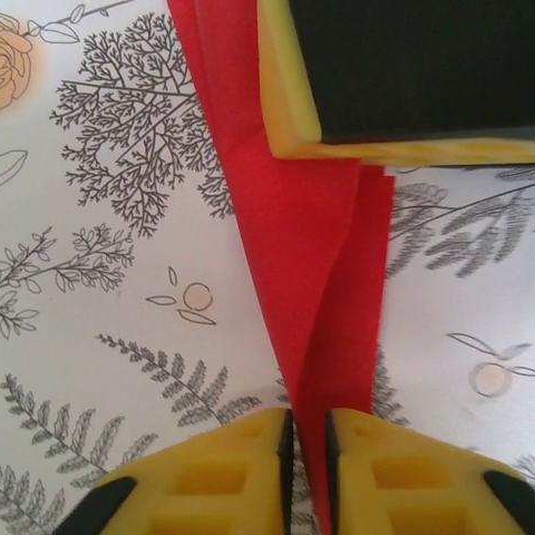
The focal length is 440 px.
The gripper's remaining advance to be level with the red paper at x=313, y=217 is 3.0 cm.
